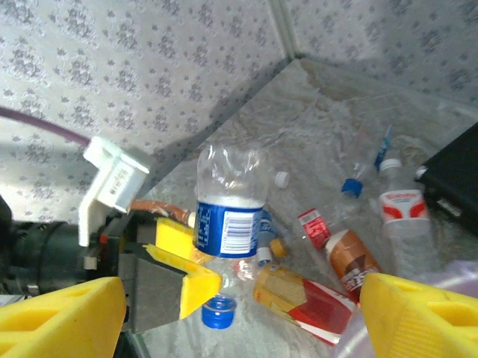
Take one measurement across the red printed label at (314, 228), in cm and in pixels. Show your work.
Physical span ~ 3.2 cm
Endpoints: (307, 233), (325, 223)
Span in the image = sqrt((325 - 307)**2 + (233 - 223)**2) = 21 px
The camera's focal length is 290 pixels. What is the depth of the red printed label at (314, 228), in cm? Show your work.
Distance = focal length * physical span / span in the image = 290 * 3.2 / 21 = 44.2 cm
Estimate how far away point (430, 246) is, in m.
0.383
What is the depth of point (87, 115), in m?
0.605
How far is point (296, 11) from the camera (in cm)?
71.7
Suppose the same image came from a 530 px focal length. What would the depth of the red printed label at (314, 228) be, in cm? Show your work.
Distance = focal length * physical span / span in the image = 530 * 3.2 / 21 = 80.8 cm
